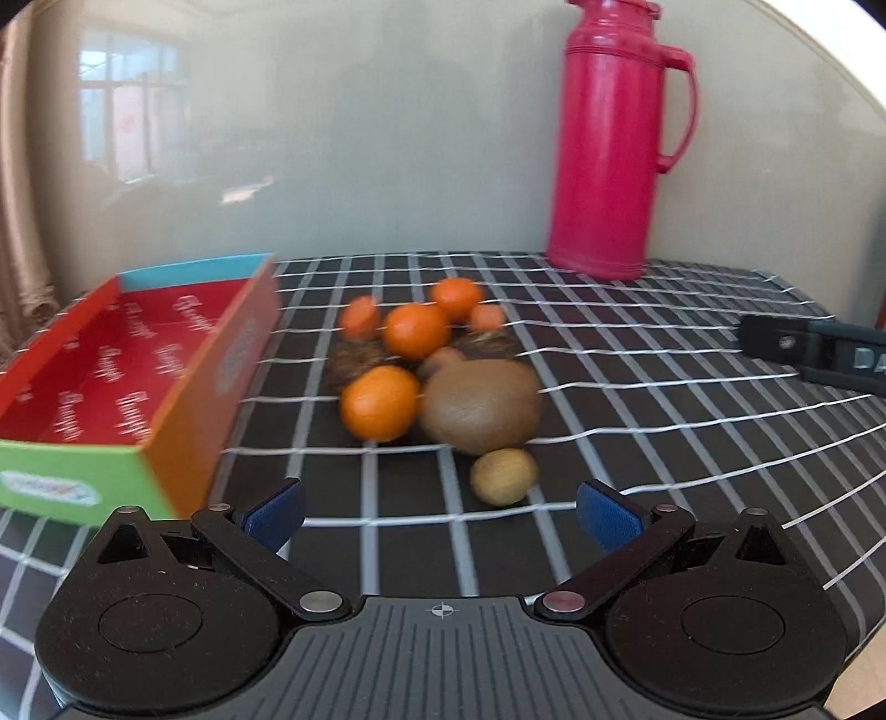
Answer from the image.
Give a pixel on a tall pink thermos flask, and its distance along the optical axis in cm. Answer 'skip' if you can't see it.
column 615, row 138, 37 centimetres

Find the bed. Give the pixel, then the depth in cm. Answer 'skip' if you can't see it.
skip

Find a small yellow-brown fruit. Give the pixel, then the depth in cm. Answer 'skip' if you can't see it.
column 504, row 476, 18 centimetres

